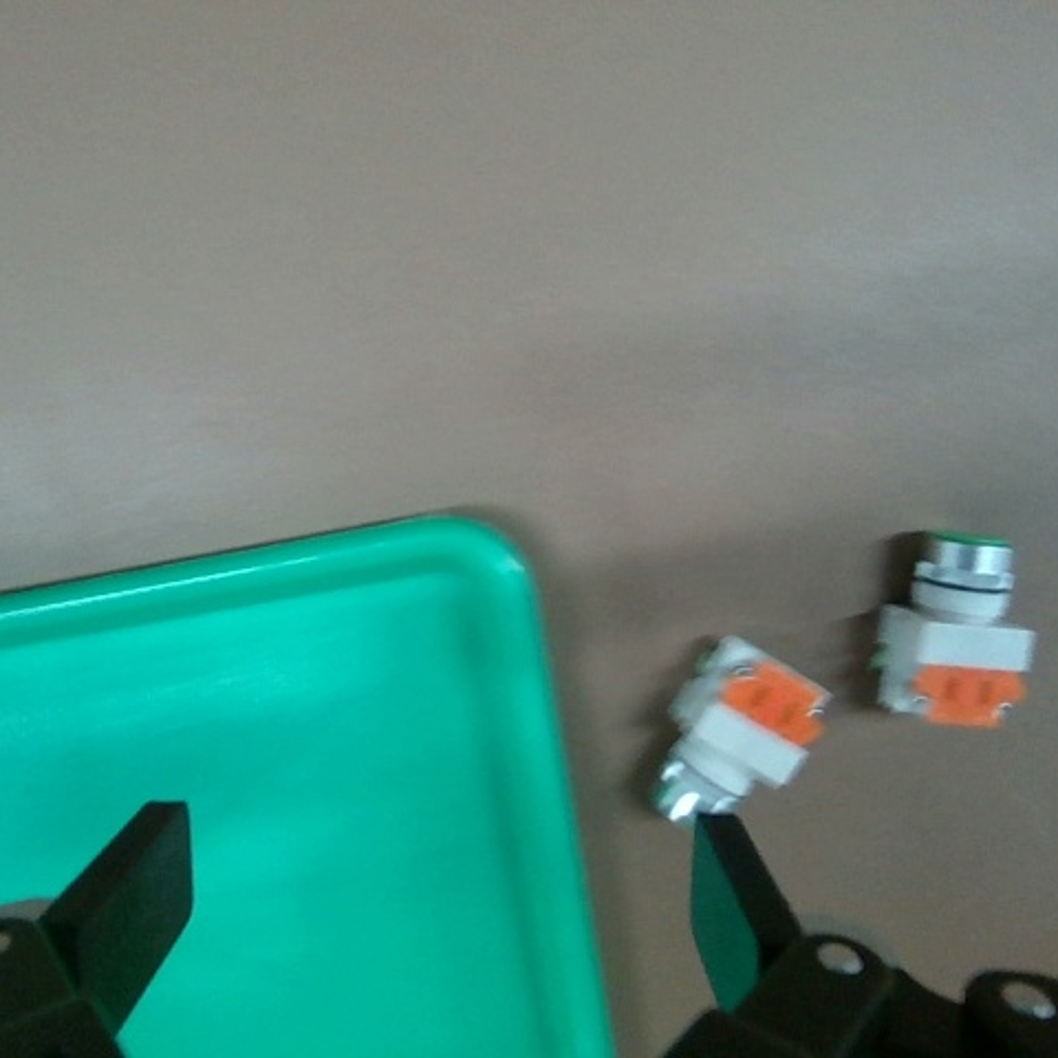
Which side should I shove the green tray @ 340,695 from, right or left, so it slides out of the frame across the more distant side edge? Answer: left
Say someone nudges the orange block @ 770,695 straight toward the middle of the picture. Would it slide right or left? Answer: left
